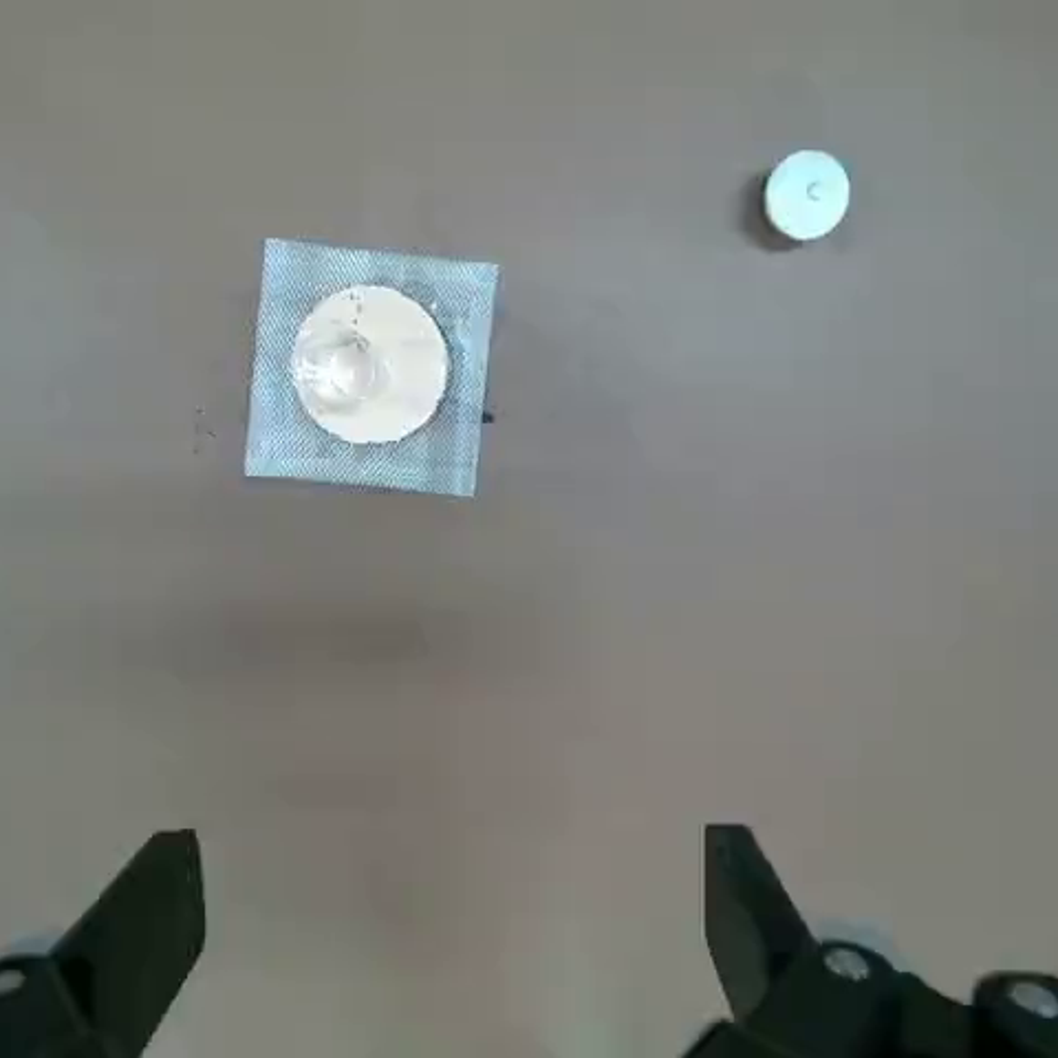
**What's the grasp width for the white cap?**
approximately 2.0 in

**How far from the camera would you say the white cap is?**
approximately 20.5 in

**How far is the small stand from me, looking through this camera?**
approximately 17.9 in

